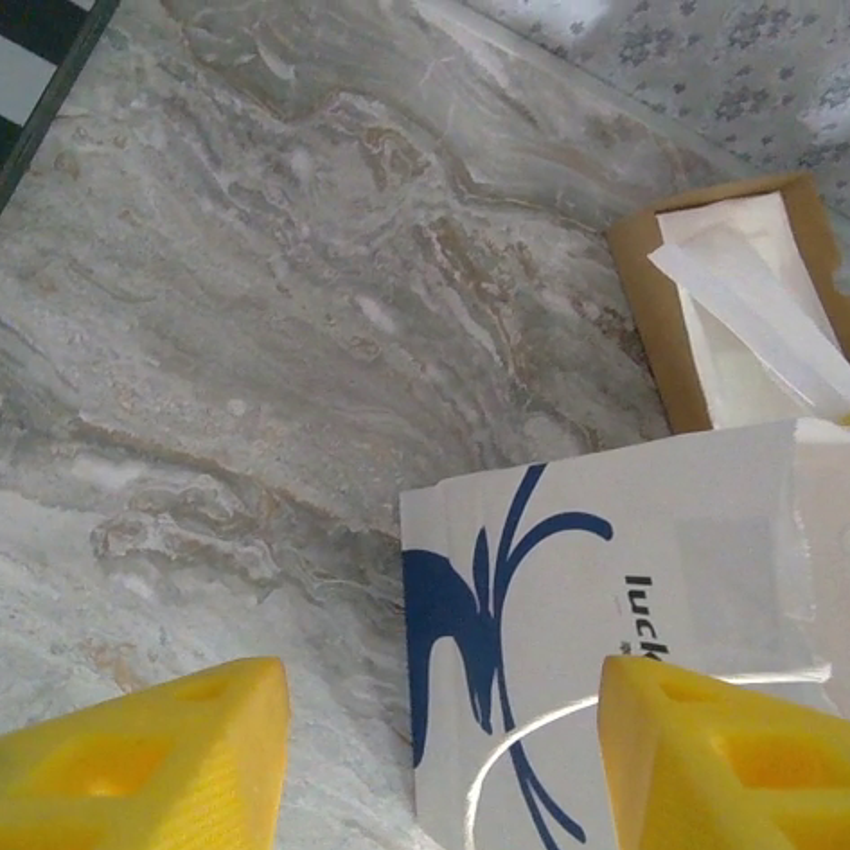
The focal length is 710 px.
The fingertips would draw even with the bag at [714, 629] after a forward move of 0.110 metres.
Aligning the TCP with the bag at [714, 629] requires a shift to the right.
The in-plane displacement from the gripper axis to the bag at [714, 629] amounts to 0.089 metres to the right and 0.084 metres down.
